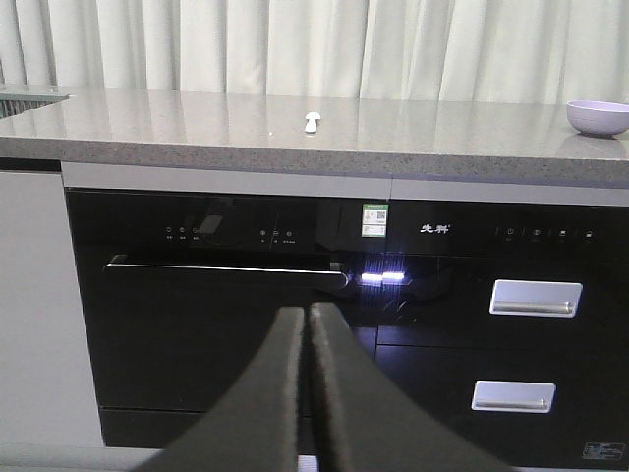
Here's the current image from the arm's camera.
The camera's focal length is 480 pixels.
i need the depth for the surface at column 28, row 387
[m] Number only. 1.051
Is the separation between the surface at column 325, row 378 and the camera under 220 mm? Yes
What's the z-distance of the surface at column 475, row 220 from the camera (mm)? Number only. 884
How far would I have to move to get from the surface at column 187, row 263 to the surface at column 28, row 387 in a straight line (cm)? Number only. 47.4
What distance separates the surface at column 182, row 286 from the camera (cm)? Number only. 94.4
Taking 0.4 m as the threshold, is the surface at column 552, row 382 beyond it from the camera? Yes
